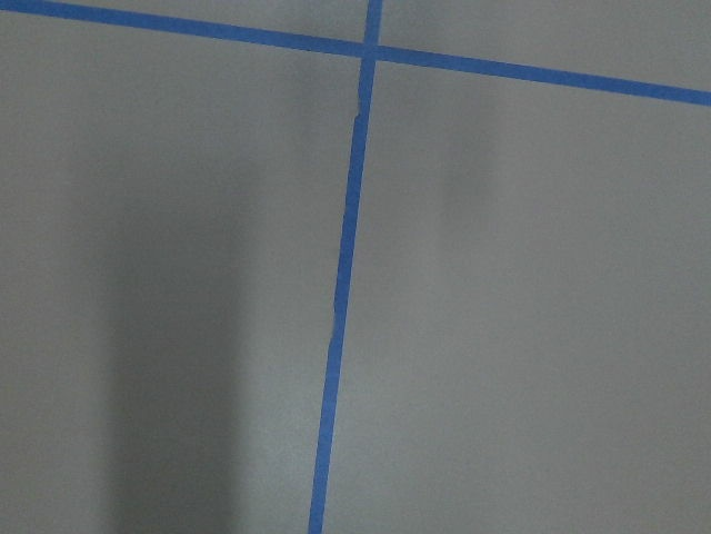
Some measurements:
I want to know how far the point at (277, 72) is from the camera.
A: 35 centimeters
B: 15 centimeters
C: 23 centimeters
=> A
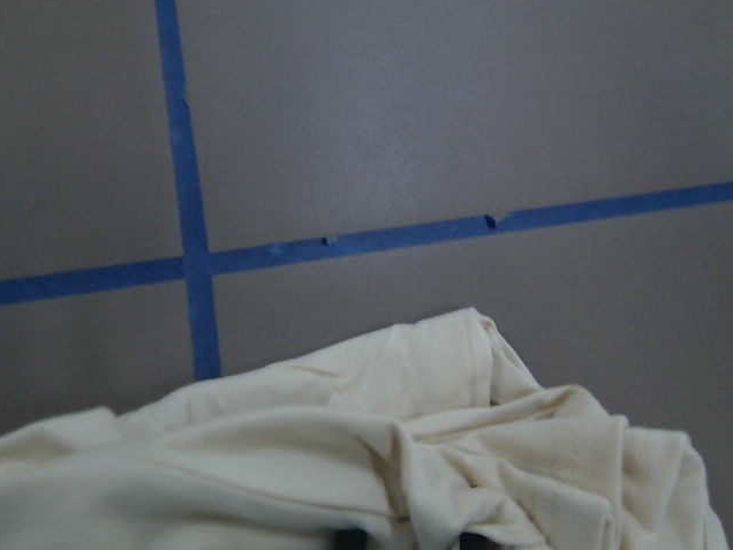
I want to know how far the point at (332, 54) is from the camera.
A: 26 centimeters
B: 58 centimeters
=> A
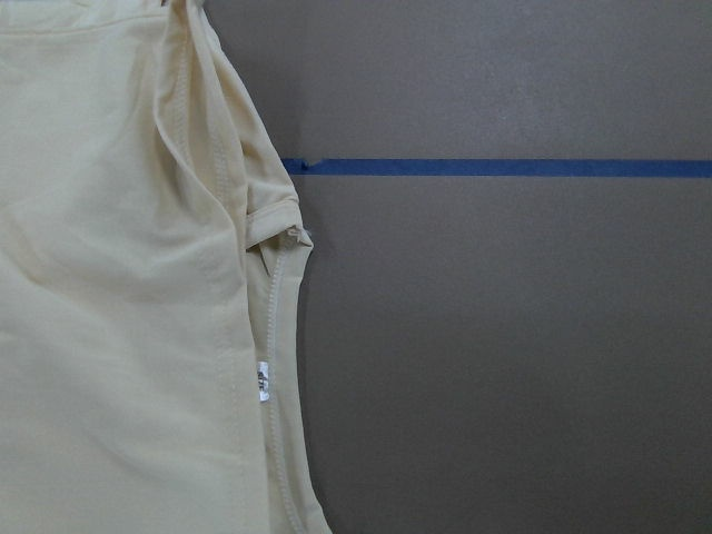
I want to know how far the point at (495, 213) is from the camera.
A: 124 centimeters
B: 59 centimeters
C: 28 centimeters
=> C
